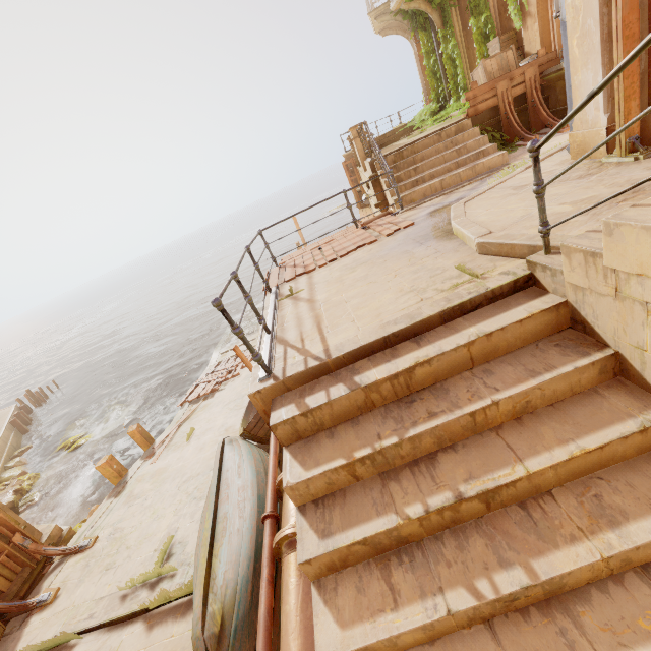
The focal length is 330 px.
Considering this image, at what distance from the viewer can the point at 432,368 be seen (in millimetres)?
2990

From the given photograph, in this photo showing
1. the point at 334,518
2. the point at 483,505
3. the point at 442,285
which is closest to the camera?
the point at 483,505

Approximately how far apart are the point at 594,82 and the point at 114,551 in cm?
1223

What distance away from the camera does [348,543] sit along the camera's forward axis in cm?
238

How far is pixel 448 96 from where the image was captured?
14.4m

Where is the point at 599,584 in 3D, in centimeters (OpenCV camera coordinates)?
(170, 161, 202)

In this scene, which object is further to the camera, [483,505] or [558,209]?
[558,209]

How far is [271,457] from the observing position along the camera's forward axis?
18.7ft

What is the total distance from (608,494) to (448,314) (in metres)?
1.78

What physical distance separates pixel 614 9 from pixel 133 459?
21035 millimetres

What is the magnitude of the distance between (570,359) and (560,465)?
866 mm

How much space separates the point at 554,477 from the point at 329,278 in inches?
165

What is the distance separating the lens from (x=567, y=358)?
2676 millimetres

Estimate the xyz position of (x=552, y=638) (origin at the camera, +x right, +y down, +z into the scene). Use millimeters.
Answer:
(1335, 1836, 1911)

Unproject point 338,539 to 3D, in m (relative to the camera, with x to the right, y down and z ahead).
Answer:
(0.10, 1.61, 2.44)

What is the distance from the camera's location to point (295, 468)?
287cm

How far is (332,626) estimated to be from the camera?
2.21m

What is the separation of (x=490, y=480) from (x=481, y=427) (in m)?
0.45

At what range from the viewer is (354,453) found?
2740mm

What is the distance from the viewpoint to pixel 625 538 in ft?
6.51

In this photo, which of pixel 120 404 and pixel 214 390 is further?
pixel 120 404

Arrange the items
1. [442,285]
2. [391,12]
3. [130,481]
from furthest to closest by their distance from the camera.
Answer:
1. [391,12]
2. [130,481]
3. [442,285]
